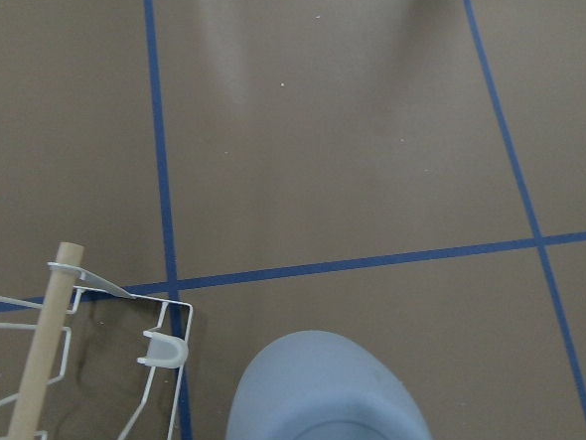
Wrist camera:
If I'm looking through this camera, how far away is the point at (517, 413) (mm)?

470 mm or so.

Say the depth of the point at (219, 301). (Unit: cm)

Approximately 45.7 cm.

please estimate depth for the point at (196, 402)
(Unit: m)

It's roughly 0.428 m from the lens.

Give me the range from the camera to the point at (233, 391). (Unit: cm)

The camera is 43.6 cm from the point at (233, 391).

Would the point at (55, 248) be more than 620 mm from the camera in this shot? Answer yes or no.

No

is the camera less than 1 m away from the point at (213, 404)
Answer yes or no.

Yes

